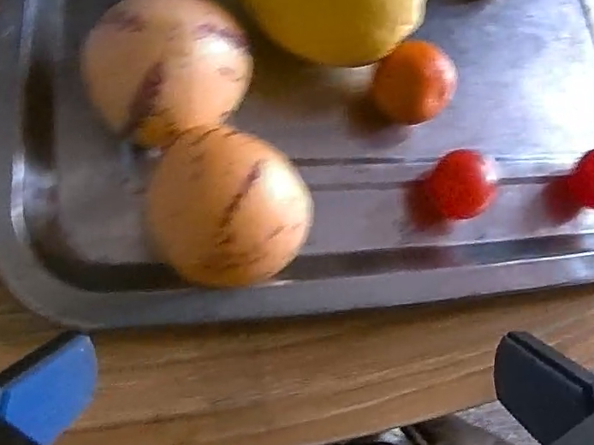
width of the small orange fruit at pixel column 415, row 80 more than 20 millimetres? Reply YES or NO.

YES

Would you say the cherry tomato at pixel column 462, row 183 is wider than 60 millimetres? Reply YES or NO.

NO

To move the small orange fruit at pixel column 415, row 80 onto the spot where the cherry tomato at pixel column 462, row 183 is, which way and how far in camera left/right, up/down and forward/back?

16 millimetres to the right / 35 millimetres down / 0 millimetres back

